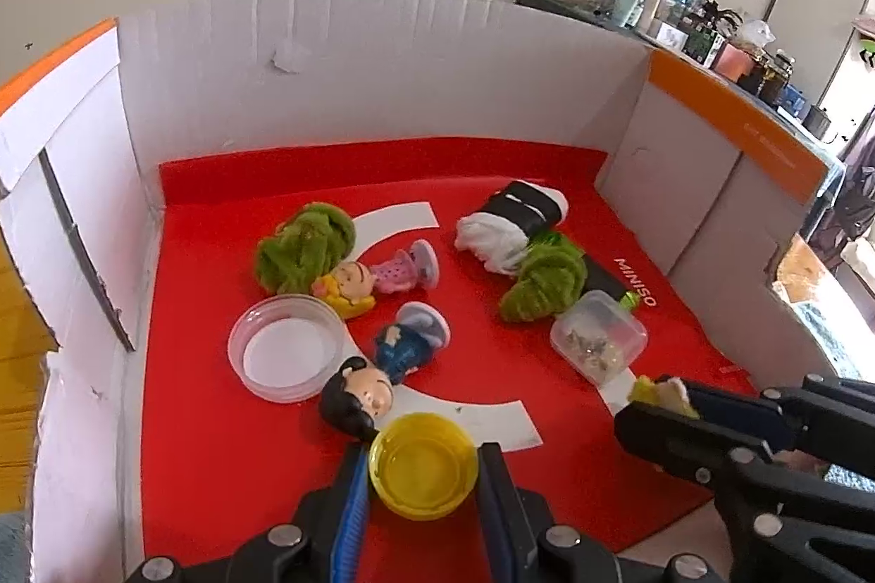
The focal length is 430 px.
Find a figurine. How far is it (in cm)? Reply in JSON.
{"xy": [357, 396], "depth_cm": 12.2}
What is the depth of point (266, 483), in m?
0.121
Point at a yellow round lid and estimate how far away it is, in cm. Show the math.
Position in the image: (423, 460)
Edge pixels: (385, 428), (460, 503)
Apparent size = sqrt((460 - 385)**2 + (503 - 428)**2) = 106 px
Physical size ~ 2.9 cm
Depth = focal length * physical size / apparent size = 430 * 2.9 / 106 = 11.8 cm
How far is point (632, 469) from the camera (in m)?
0.139
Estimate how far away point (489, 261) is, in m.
0.183
